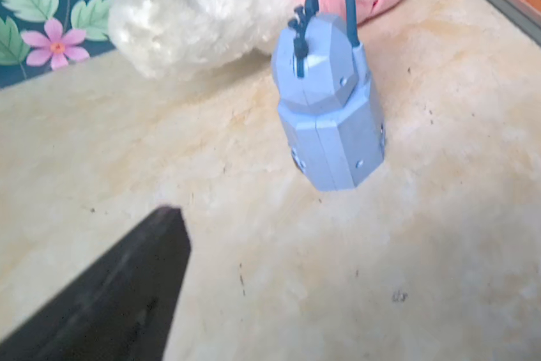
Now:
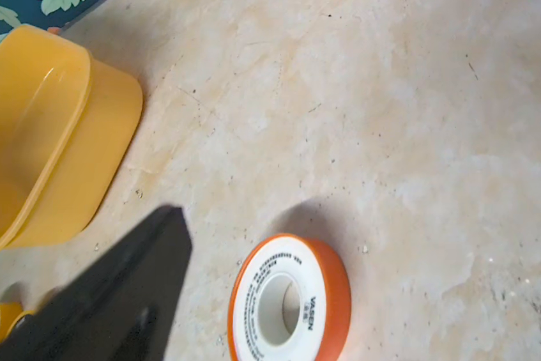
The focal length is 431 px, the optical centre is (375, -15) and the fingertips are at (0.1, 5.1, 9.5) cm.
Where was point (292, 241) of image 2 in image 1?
out of view
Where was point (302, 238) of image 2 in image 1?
out of view
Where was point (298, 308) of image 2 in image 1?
out of view
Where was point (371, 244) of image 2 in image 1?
out of view
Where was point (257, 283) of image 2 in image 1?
out of view
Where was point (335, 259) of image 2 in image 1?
out of view
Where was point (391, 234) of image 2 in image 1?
out of view
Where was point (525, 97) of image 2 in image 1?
[292, 318]
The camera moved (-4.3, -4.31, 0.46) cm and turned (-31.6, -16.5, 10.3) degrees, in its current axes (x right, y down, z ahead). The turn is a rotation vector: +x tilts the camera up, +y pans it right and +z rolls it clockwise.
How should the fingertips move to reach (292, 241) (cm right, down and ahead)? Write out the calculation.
In image 1: out of view, so can't triangulate
Depth by eye ≈ 25.7 cm
Right of the camera ≈ -5.0 cm
Down from the camera ≈ 14.3 cm
Offset = (right, down, depth) − fingertips = (-5.0, 14.3, 25.7) − (0.1, 5.1, 9.5) = (-5.1, 9.2, 16.2) cm
Between the fingers? no
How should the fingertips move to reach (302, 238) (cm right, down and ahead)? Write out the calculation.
In image 1: out of view, so can't triangulate
Depth by eye ≈ 25.6 cm
Right of the camera ≈ -4.4 cm
Down from the camera ≈ 14.1 cm
Offset = (right, down, depth) − fingertips = (-4.4, 14.1, 25.6) − (0.1, 5.1, 9.5) = (-4.5, 9.0, 16.1) cm
Between the fingers? no
